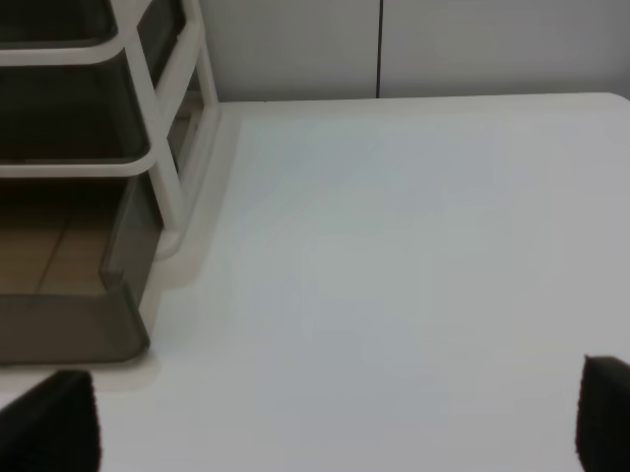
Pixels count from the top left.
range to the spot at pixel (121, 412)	16.0 in.
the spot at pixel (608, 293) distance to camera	18.8 in.
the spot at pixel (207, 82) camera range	25.3 in.
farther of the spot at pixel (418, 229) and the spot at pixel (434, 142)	The spot at pixel (434, 142).
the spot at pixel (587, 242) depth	20.3 in.
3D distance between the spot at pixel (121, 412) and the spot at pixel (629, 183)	18.6 in.
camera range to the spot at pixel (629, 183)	22.4 in.
